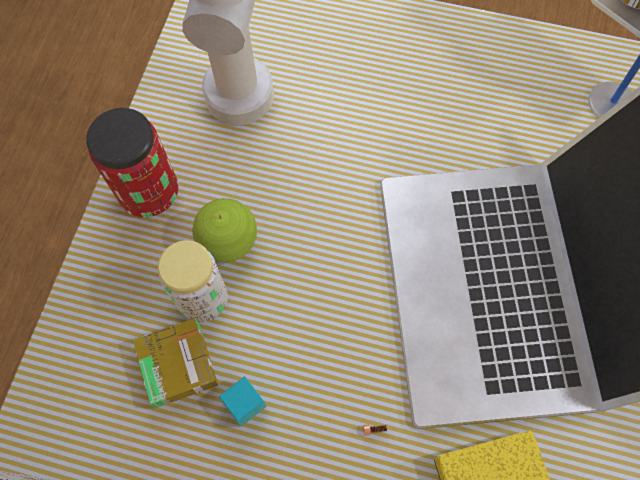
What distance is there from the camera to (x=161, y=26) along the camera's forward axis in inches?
80.56

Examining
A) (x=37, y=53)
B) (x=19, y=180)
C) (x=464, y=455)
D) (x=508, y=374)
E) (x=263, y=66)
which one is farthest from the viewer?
(x=37, y=53)

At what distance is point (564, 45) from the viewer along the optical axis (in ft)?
3.370

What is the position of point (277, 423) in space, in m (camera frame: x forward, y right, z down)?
(0.832, -0.049, 0.214)

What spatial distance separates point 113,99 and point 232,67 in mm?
1168

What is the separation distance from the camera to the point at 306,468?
813mm

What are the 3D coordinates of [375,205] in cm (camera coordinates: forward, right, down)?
(93.6, 7.3, -4.5)

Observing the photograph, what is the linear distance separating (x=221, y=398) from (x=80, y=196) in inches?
46.90

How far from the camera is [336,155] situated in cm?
96.5

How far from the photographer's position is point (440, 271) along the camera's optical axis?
887 mm

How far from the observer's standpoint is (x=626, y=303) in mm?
790

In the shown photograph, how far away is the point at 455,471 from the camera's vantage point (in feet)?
2.543

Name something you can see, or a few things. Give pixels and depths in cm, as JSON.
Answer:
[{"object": "laptop", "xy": [522, 281], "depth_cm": 88.0}, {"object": "block", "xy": [243, 401], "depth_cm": 80.5}]

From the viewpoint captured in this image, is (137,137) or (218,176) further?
(218,176)

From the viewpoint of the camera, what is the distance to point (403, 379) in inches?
33.44

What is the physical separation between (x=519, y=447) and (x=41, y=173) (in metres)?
1.498

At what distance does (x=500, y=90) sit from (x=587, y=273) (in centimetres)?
29.8

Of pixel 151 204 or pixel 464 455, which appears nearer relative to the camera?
pixel 464 455
